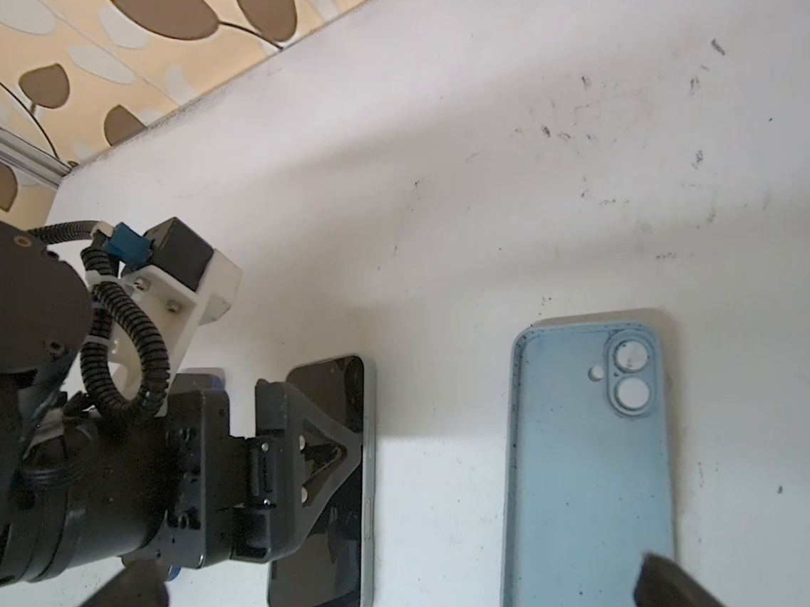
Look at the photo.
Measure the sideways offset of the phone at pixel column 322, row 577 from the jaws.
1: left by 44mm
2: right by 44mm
1
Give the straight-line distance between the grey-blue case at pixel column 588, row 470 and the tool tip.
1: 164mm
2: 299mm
1
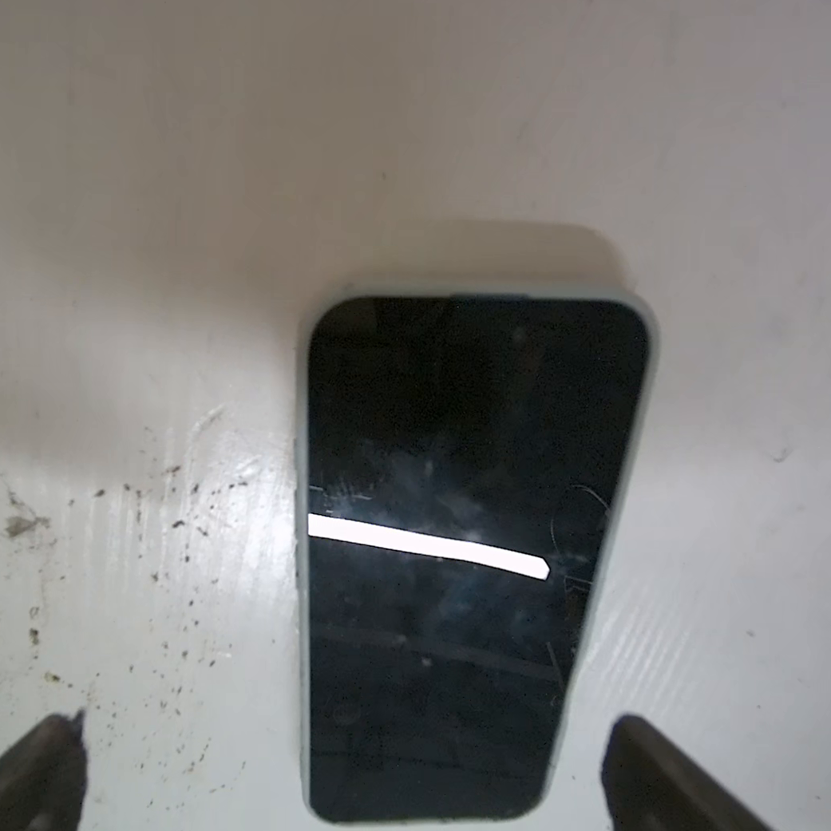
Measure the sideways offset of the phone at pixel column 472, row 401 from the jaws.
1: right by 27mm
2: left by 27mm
1
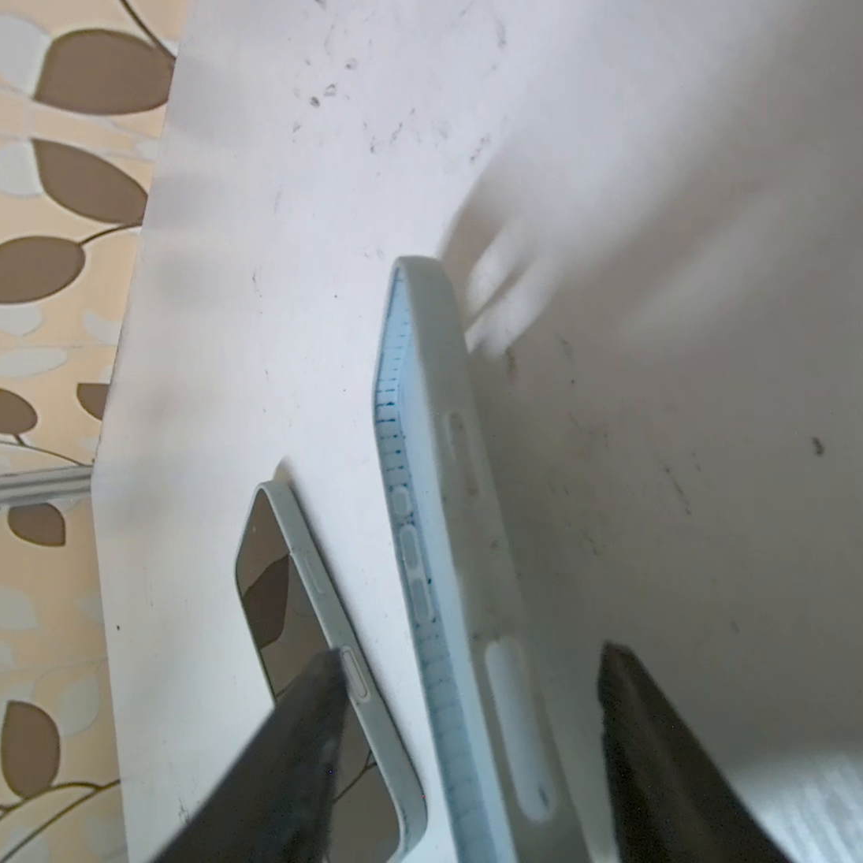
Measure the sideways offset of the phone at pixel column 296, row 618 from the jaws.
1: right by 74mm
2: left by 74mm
2
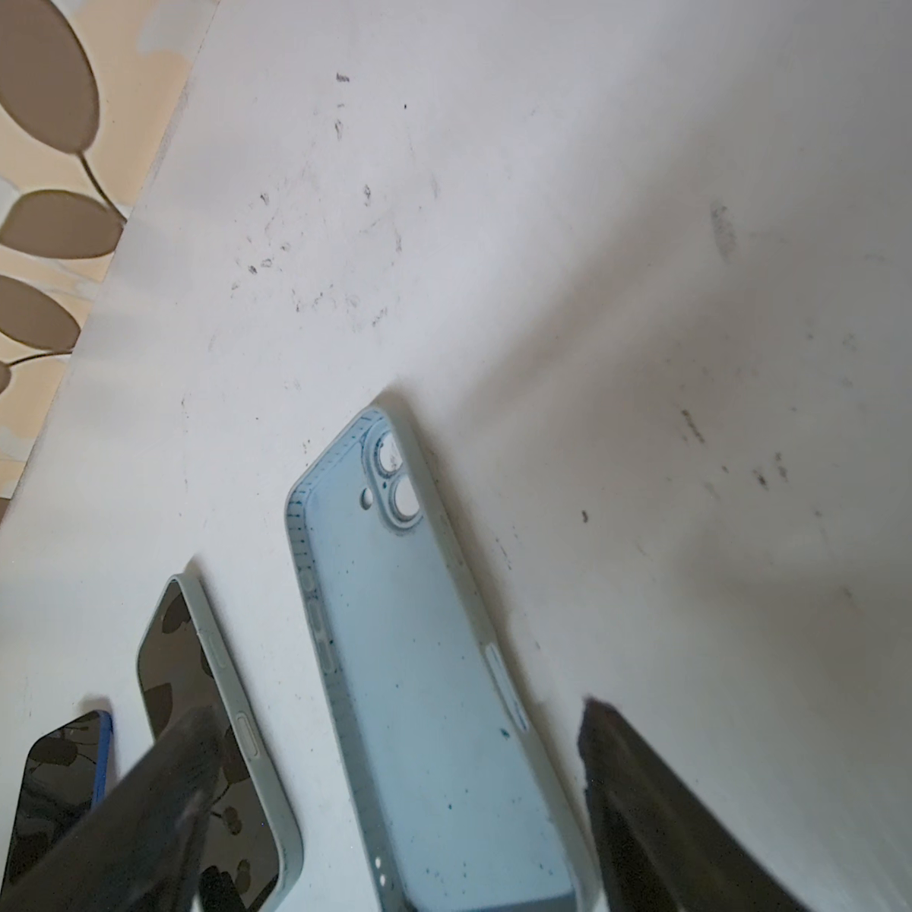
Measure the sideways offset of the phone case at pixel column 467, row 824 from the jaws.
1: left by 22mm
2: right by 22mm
2
